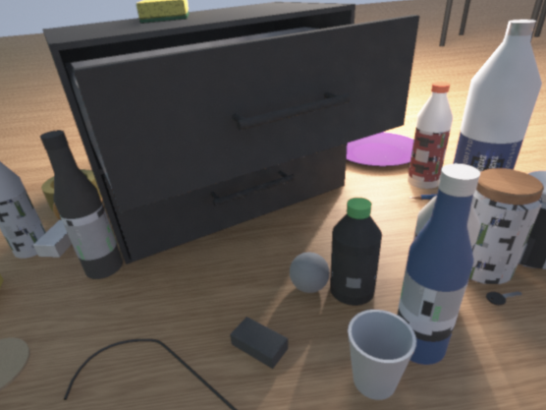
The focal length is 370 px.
Comparing the bottle located at 431,139 with the plate located at 381,149, the object at greater depth is the plate.
Of the sponge located at 162,10 and the surface at 526,322, the camera is farther from the sponge located at 162,10.
As for the surface at 527,136 and the surface at 102,84, the farther away is the surface at 527,136.
